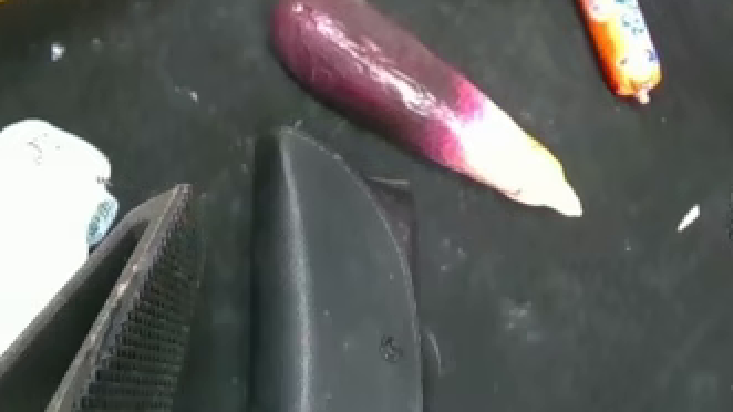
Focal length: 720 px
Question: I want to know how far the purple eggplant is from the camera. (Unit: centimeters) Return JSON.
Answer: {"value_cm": 30.8}

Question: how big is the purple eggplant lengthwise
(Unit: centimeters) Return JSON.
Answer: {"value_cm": 17.4}

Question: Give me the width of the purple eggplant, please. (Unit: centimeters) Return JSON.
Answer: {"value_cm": 4.1}

